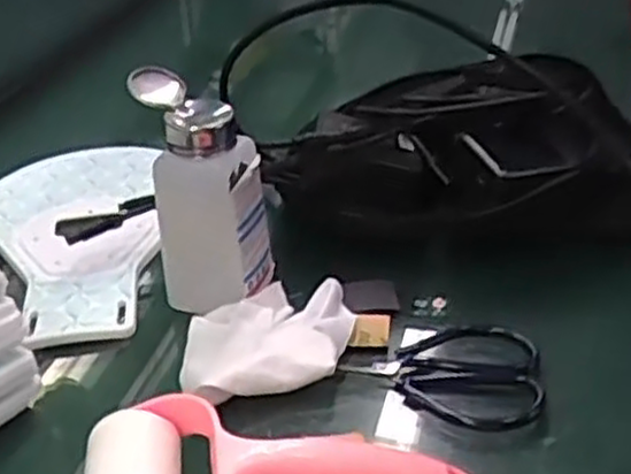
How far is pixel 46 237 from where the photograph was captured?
0.627 metres

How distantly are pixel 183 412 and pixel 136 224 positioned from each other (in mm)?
244

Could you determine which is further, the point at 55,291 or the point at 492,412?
the point at 55,291

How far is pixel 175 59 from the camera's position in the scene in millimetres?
1640

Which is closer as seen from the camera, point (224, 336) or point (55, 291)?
point (224, 336)

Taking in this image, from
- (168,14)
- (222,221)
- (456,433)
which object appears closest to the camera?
(456,433)

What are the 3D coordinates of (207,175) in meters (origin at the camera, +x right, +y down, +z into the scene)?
(-0.061, -0.034, 0.488)

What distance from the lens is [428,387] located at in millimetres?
479

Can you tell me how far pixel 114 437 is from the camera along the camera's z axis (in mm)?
400

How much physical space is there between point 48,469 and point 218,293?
139 mm

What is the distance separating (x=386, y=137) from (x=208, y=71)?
1112mm

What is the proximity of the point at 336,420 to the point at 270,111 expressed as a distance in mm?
1297

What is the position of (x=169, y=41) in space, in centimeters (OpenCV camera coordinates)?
(-26.3, -35.1, 157.1)

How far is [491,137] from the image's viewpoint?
59.2 cm

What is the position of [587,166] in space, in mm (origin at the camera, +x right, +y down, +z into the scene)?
(175, -45, 563)

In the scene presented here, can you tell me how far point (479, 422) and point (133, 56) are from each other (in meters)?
1.339

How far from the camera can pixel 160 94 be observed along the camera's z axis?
0.496m

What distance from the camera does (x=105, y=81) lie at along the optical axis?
171.9 centimetres

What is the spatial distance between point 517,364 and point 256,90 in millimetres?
1266

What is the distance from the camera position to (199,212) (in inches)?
19.54

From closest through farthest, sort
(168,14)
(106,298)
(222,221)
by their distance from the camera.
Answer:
(222,221)
(106,298)
(168,14)

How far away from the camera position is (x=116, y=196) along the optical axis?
0.674m
